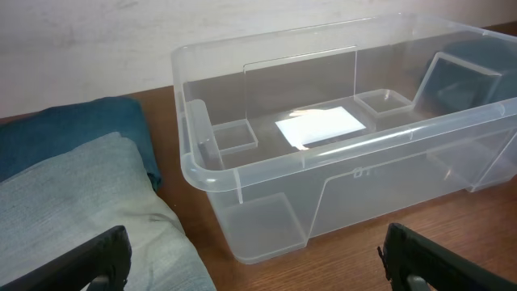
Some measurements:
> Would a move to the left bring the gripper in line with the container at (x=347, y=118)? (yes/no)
no
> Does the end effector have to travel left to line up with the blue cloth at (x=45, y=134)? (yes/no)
yes
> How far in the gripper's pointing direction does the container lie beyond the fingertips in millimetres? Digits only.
343
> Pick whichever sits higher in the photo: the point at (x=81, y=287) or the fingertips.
the fingertips
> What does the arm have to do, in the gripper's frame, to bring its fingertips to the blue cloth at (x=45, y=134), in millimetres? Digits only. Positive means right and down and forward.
[-291, 68, 251]
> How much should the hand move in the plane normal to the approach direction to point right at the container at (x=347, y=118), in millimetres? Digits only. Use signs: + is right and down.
[146, 78]
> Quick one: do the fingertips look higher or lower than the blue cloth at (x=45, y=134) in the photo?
lower
